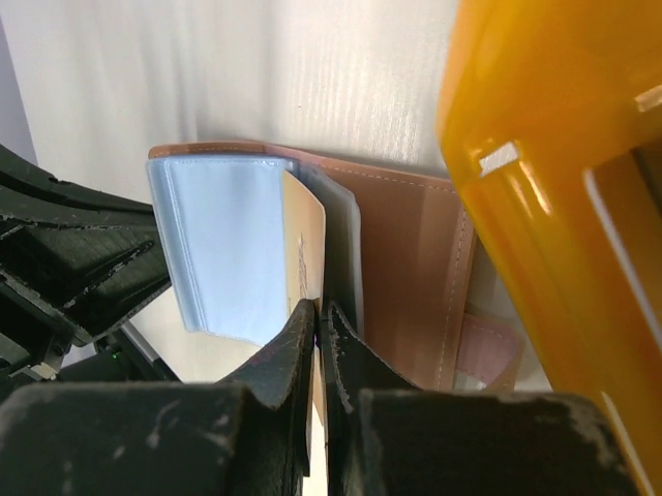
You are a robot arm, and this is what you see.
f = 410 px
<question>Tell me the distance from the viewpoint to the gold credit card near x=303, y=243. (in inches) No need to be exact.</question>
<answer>6</answer>
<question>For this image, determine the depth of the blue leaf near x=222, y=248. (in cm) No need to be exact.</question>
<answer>19</answer>
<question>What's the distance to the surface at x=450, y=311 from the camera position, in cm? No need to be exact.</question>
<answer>13</answer>
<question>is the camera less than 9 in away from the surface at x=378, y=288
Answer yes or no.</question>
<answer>yes</answer>
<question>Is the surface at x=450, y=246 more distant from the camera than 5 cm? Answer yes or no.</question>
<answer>yes</answer>
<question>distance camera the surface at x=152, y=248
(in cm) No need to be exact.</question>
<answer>20</answer>
